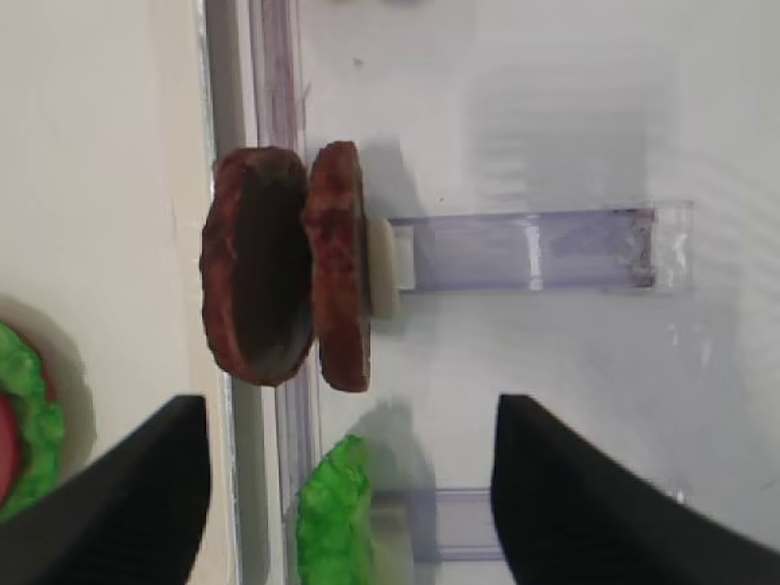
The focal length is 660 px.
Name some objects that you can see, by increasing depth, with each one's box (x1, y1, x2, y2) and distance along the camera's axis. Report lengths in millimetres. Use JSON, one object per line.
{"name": "brown burger patty", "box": [302, 142, 370, 392], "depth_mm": 199}
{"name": "brown burger patty", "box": [199, 148, 313, 386], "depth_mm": 214}

